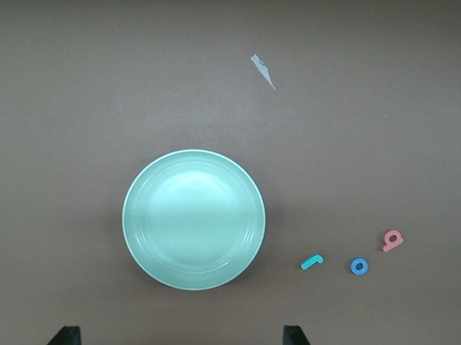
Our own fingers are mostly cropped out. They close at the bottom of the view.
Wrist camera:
<question>In the direction the gripper is pointing, how far off is the green plate @ (x=193, y=218) in cm? Roughly is fine.</question>
<answer>33 cm.</answer>
